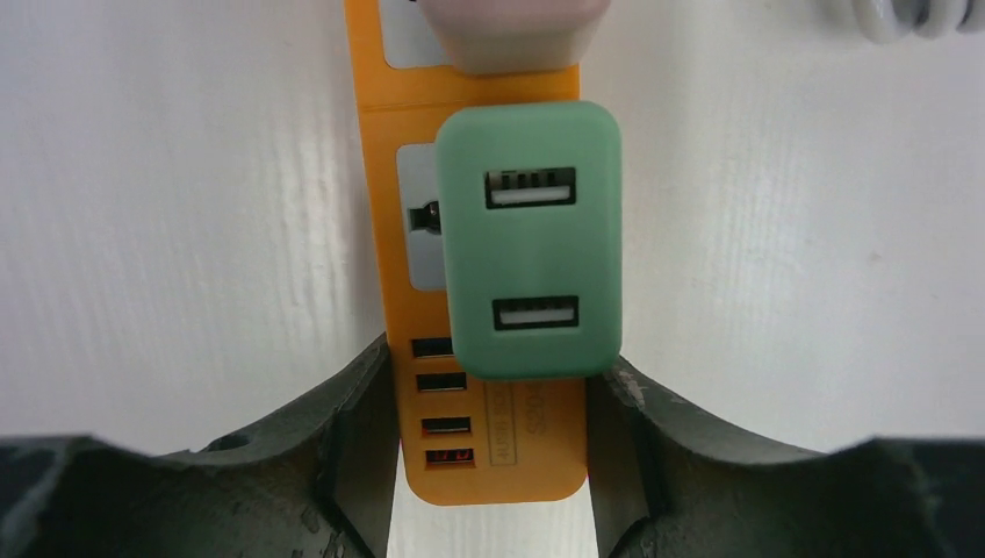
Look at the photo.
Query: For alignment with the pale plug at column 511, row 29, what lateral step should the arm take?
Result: Right by 0.4 cm
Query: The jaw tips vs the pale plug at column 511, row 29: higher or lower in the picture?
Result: Lower
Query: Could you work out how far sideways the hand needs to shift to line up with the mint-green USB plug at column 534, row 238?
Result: Right by 0.8 cm
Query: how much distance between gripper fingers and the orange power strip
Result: 3.5 cm
